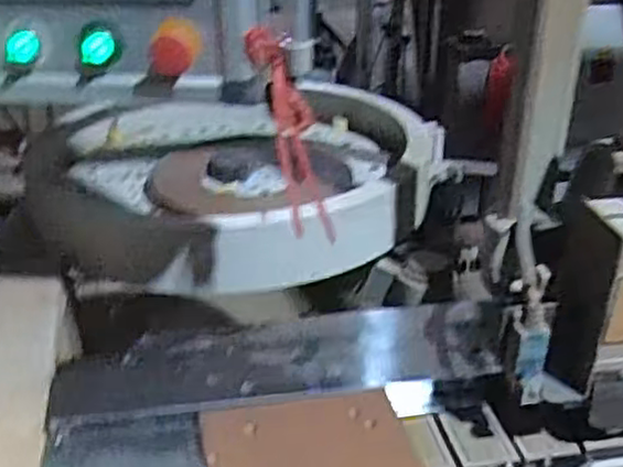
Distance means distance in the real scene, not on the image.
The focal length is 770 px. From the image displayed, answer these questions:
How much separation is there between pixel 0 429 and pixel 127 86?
37.7 cm

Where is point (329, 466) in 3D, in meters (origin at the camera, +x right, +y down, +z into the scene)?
(0.017, 0.221, 0.728)

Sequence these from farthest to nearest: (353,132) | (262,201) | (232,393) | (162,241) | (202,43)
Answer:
(353,132)
(262,201)
(162,241)
(232,393)
(202,43)

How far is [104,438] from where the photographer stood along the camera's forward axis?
770 mm

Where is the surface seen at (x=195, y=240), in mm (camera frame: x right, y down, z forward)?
(-151, 9, 993)

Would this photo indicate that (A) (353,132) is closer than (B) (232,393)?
No

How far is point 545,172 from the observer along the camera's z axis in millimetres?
879

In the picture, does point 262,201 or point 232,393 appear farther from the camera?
point 262,201

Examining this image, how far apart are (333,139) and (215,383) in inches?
29.65

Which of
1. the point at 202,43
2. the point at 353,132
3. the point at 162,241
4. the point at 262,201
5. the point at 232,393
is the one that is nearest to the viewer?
the point at 202,43

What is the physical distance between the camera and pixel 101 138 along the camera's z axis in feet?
4.724

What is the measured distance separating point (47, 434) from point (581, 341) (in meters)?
0.533

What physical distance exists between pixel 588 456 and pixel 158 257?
1.851ft

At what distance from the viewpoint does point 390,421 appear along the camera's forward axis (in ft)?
2.558

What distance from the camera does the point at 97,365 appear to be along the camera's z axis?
842mm

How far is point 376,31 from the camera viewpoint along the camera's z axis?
2401 millimetres

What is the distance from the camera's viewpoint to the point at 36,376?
2.793 ft

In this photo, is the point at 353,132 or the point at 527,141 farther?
the point at 353,132

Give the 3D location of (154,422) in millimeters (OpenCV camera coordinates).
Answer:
(-160, 193, 777)

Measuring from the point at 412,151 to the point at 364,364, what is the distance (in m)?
0.442

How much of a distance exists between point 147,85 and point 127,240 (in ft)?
0.972

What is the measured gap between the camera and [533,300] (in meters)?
0.716

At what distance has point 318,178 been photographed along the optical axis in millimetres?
1288
